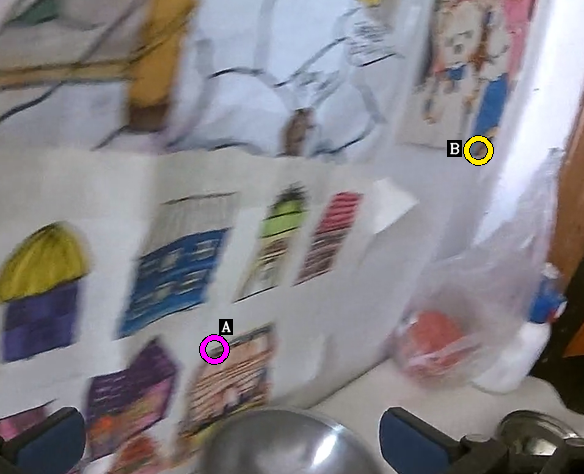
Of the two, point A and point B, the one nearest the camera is point A.
